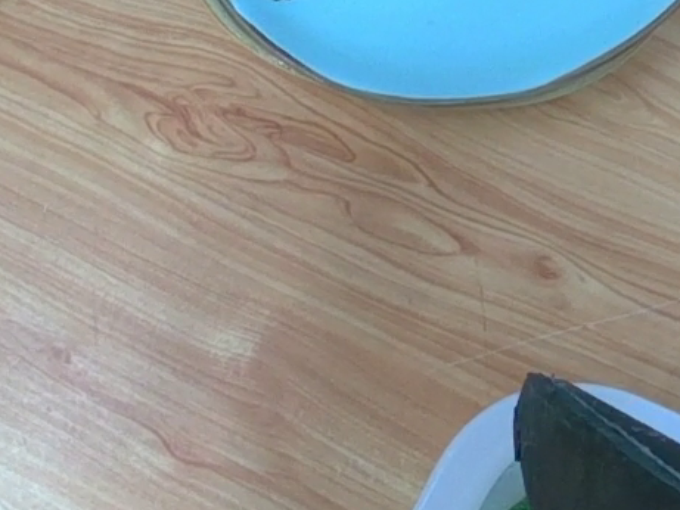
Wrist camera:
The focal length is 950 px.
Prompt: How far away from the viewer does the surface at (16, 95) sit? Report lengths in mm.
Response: 376

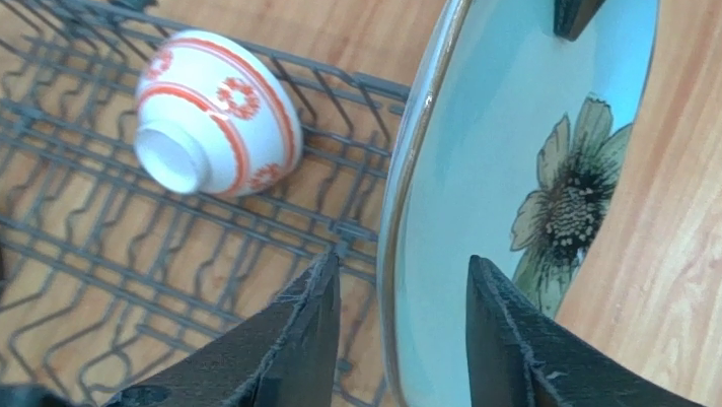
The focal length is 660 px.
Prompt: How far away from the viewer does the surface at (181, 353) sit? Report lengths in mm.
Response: 458

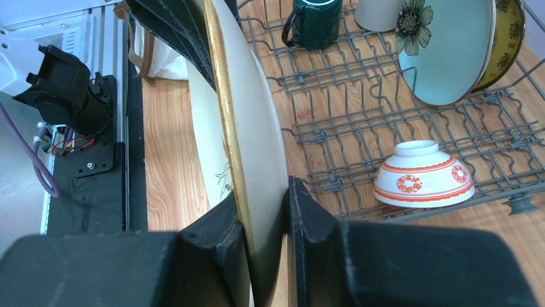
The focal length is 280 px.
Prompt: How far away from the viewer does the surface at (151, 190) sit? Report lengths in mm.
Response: 440

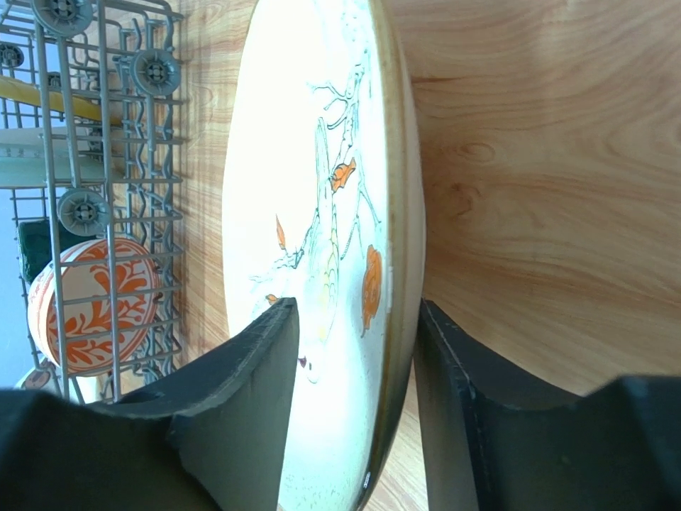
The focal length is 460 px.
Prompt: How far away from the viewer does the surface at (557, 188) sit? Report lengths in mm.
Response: 130

